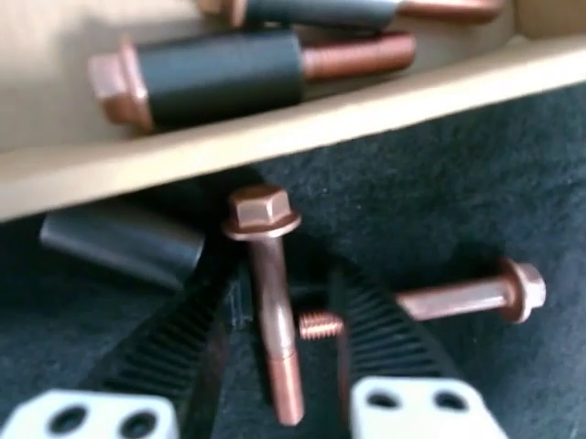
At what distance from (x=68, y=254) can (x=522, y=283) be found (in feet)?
0.435

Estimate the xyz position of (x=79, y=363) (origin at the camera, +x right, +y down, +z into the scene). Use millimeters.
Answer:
(-62, 46, 126)

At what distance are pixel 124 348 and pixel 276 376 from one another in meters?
0.056

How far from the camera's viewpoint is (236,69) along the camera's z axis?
0.308 ft

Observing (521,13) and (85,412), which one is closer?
(85,412)

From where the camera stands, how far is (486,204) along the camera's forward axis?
129 millimetres

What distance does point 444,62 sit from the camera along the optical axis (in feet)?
0.377

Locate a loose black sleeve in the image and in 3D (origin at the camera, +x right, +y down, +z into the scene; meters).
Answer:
(124, 242), at (-0.041, 0.008, 0.107)

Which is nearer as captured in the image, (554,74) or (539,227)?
(554,74)

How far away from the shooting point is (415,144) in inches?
4.79

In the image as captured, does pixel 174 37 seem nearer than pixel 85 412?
No

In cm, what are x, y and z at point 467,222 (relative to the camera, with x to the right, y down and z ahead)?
(5.7, 0.3, 13.0)

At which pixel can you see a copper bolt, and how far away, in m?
(265,284), 0.111 m

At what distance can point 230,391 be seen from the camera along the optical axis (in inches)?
5.46

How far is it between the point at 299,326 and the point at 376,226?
3.9 centimetres

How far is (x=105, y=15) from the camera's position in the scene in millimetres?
102

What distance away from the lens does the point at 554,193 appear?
131 millimetres

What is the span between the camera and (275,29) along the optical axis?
0.314 ft
